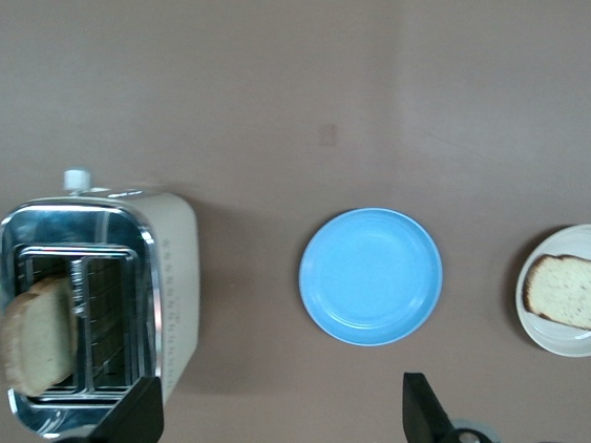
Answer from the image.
To set a sponge in the opposite half of the image from the toasted slice @ (572, 291), should the robot put it in the right or left half? left
If a tool sweeps the toaster @ (124, 246) rightward in the camera image, does the toaster @ (124, 246) get closer to the toasted slice @ (572, 291)? yes
Suppose scene points in front of the lens get negative z values. Which object's z is the maximum of the two, the toaster @ (124, 246) or the toasted slice @ (572, 291)? the toaster
To hold on to the toaster @ (124, 246) with a single half-width crop, which side should I cut away, right or left? right
